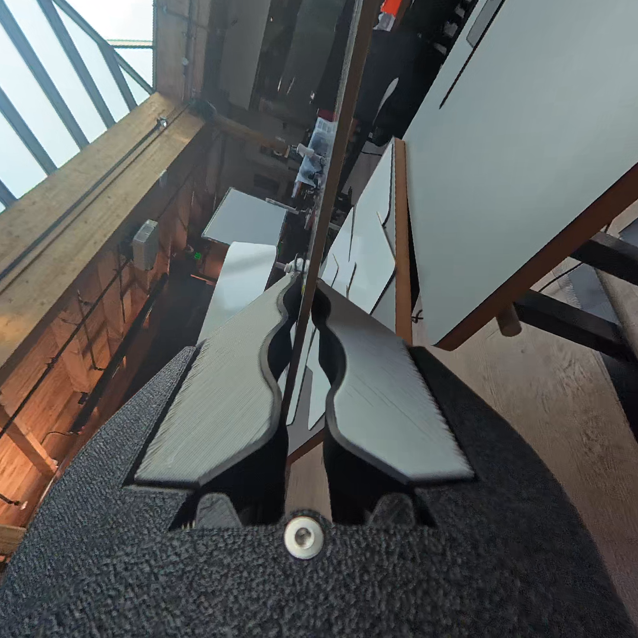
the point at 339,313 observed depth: 4.3 inches.
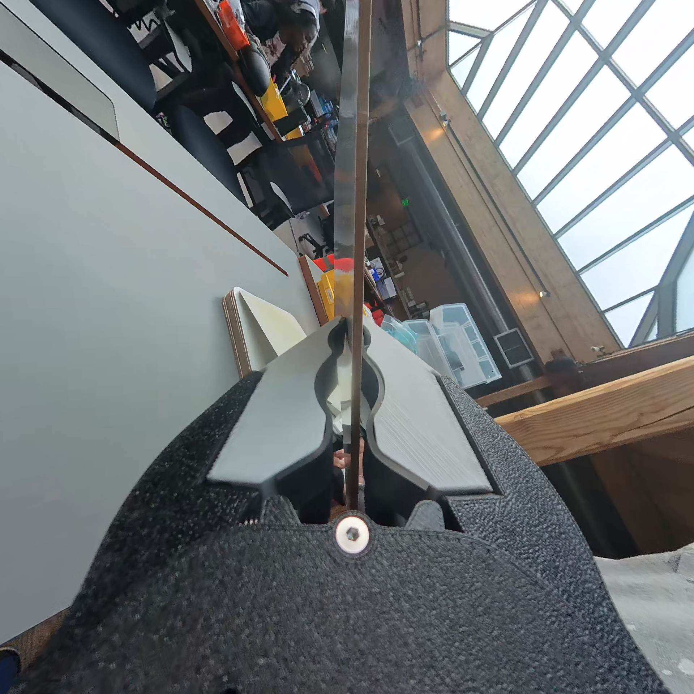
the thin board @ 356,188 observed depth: 3.8 inches.
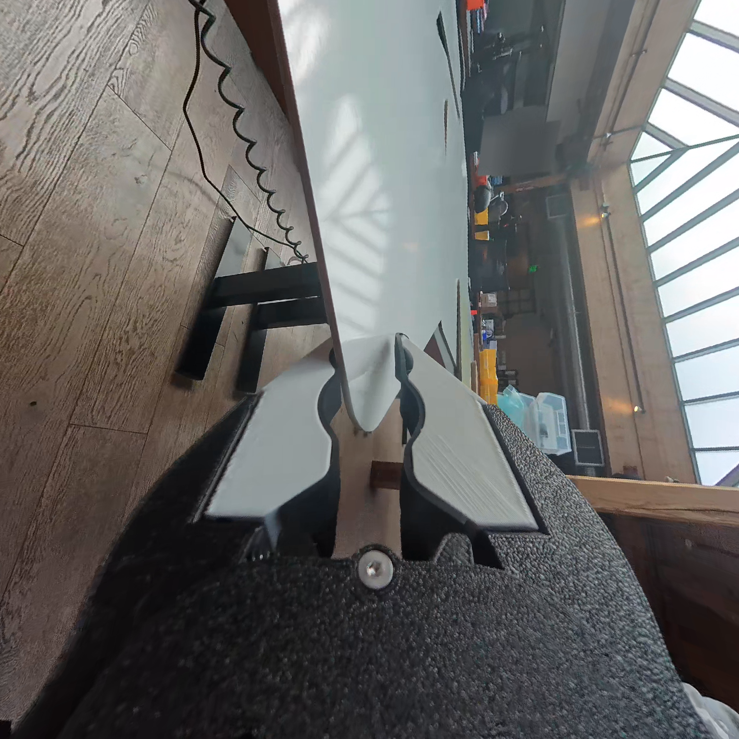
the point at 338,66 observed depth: 4.1 inches.
